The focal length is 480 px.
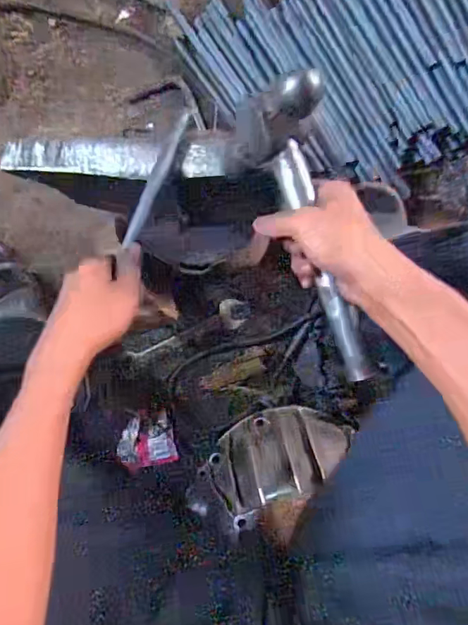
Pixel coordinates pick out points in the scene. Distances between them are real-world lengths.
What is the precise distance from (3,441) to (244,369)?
566 mm

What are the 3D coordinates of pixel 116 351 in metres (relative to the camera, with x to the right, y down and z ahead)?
(-0.204, 0.068, 0.827)

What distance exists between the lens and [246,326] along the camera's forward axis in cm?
85.7

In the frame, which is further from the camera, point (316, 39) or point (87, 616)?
point (316, 39)

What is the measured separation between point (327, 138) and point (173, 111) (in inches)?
10.83

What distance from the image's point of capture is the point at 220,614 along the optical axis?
602mm

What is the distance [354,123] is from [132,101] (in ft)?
1.298

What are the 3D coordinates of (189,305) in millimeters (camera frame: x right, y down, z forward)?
(-80, -12, 846)

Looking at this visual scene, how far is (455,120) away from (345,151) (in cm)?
17.5

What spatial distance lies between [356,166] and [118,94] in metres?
0.447

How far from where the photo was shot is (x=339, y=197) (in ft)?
1.278

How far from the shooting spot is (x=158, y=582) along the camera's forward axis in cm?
64.2

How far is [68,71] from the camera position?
0.879m

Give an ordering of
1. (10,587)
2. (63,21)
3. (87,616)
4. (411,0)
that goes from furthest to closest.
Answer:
(63,21)
(411,0)
(87,616)
(10,587)

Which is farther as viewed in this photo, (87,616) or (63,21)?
(63,21)

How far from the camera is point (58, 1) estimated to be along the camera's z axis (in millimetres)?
877

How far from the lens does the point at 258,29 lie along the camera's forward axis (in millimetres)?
824

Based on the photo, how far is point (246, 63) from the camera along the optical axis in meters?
0.827

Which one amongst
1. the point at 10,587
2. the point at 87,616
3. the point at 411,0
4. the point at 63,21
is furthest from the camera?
the point at 63,21

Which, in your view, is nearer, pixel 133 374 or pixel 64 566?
pixel 64 566

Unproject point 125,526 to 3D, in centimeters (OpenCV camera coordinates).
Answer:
(-16.6, 32.9, 73.2)

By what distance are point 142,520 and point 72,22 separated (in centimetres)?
88.3

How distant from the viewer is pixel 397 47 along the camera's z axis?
76.8cm
